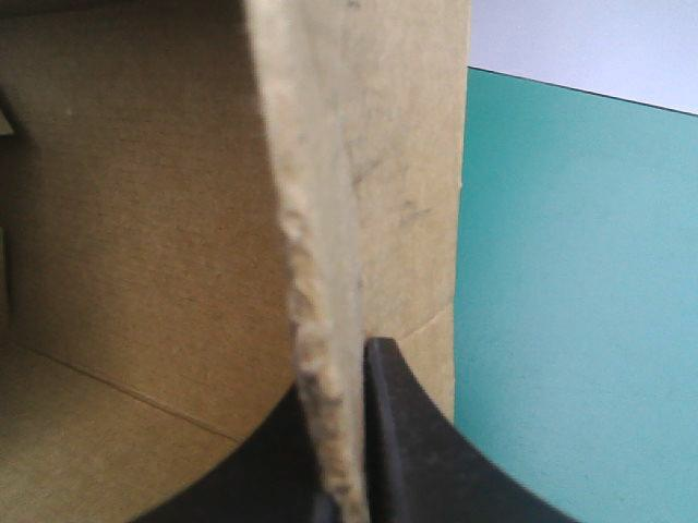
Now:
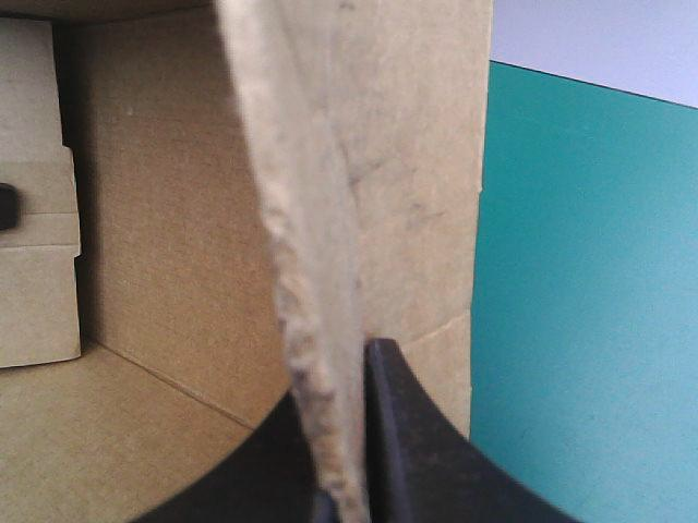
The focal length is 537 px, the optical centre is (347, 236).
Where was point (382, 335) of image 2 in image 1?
moved
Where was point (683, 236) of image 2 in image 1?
[509, 201]
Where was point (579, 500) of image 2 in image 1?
hidden
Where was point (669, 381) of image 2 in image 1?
[505, 334]
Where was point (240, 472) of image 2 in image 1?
on the gripper
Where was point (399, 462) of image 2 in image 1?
on the gripper
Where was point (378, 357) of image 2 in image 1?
on the gripper
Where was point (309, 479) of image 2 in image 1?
on the gripper
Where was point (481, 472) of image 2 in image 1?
on the gripper
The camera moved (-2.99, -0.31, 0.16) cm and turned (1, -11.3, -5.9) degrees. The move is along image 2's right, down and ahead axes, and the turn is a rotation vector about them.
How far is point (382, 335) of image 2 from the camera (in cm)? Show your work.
Same point in image 1: it moved, so can't triangulate
Depth by eye ≈ 12.9 cm
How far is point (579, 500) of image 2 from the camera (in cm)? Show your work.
Same point in image 1: hidden, so can't triangulate
Depth by eye ≈ 31.5 cm
